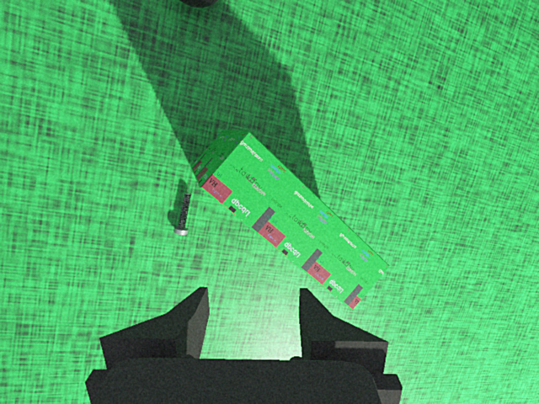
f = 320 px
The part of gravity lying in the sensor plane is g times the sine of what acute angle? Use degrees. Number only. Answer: 21
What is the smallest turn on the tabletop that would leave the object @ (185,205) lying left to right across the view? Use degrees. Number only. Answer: 76
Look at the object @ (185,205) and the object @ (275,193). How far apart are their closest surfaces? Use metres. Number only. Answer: 0.021
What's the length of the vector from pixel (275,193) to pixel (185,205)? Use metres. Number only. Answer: 0.135
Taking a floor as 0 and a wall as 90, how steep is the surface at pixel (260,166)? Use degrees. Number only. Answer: 0
